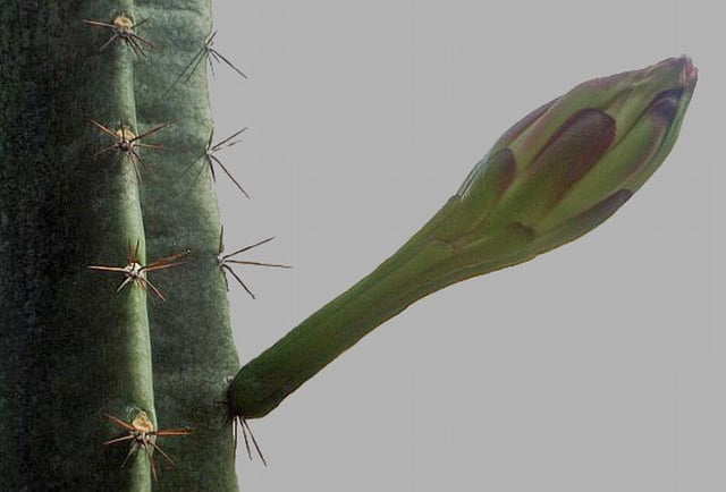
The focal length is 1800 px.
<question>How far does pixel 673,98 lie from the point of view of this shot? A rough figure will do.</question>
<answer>About 42 cm</answer>
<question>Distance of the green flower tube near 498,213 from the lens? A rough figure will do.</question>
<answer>About 43 cm</answer>
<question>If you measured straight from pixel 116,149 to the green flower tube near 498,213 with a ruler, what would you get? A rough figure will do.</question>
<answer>About 9 cm</answer>
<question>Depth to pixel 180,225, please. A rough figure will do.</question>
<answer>About 45 cm</answer>
